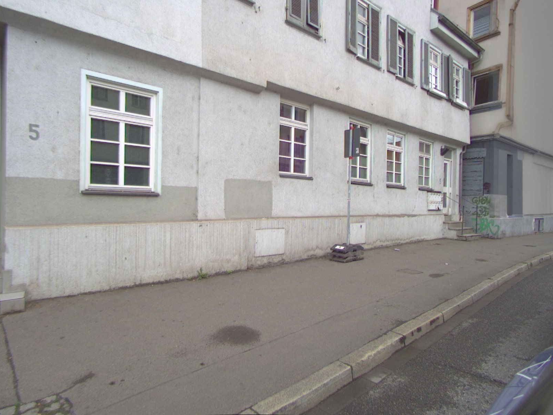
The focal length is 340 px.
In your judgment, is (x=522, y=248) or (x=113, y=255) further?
(x=522, y=248)

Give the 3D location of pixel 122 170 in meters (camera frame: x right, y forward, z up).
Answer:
(-2.38, 5.15, 0.55)

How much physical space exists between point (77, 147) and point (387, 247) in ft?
26.8

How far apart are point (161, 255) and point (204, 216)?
105cm

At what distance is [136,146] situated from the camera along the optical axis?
5.31m

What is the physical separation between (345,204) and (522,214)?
10228 mm

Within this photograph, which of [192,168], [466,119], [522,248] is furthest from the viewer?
[466,119]

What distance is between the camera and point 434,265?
757 cm

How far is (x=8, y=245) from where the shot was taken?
3947mm

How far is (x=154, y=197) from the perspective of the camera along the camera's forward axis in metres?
5.40

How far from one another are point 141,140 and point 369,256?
580 centimetres

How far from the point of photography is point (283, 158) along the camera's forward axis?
7955 millimetres

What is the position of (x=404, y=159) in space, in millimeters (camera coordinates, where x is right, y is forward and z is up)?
(4068, 11294, 1480)

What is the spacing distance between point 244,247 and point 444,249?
20.9ft

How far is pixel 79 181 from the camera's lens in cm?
465

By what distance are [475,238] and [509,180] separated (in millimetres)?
3056

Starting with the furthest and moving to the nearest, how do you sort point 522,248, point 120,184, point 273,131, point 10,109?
point 522,248 → point 273,131 → point 120,184 → point 10,109

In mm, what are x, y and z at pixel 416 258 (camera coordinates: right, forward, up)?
(3304, 8414, -1159)

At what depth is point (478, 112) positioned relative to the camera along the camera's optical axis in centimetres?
1450

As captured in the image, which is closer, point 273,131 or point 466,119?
point 273,131

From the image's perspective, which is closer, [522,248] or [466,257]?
[466,257]

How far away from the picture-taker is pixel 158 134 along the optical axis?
5473 mm

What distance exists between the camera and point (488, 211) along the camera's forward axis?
14271 millimetres
